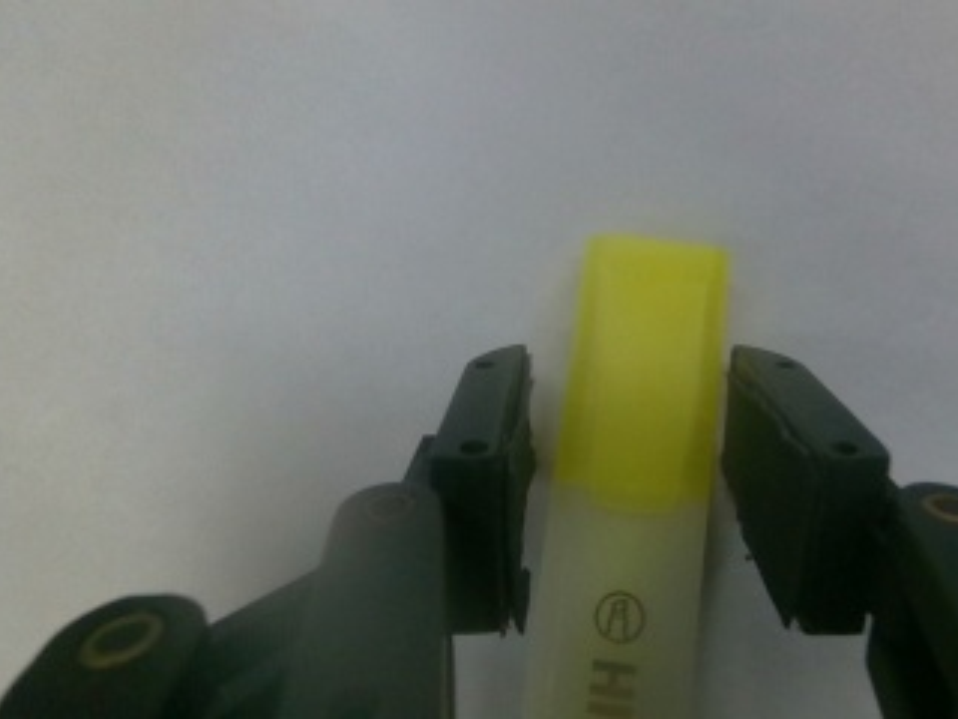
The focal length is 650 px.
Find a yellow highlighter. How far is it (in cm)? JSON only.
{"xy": [612, 621], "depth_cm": 9.4}
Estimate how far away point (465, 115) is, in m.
0.117
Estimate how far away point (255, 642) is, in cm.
6.0
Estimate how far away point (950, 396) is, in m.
0.109
